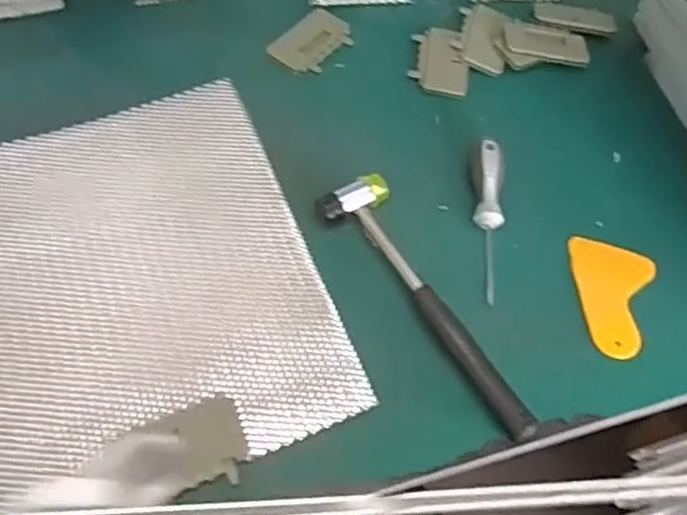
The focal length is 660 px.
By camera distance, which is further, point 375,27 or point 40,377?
point 375,27

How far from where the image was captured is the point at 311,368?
0.493 meters

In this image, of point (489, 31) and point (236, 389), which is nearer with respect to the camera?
point (236, 389)

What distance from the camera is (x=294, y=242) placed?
21.28 inches

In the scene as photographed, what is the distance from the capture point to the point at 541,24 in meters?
0.668

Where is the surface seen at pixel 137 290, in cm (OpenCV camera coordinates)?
(-15.9, 2.5, 51.8)

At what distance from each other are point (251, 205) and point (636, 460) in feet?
1.483

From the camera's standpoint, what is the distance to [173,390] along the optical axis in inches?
19.05

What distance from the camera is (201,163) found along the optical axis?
0.570 meters

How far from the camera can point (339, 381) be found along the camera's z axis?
485 millimetres

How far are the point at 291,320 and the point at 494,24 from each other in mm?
376

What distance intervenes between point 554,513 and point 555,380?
556 millimetres

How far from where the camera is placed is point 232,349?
505mm

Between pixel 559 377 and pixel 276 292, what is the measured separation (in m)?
0.350

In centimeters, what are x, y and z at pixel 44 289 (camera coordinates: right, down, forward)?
(-22.4, 2.4, 50.1)

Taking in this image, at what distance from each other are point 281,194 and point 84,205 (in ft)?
0.522

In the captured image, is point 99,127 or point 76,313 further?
point 99,127

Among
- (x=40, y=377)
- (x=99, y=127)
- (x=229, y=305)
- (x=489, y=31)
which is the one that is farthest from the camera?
(x=489, y=31)

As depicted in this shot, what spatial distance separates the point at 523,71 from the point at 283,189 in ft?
0.932

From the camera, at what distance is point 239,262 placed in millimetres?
536

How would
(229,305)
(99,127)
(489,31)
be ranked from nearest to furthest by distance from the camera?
(229,305), (99,127), (489,31)

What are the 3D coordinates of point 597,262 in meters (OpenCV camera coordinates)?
(0.212, 0.004, 0.548)

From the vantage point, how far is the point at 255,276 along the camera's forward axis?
532 mm
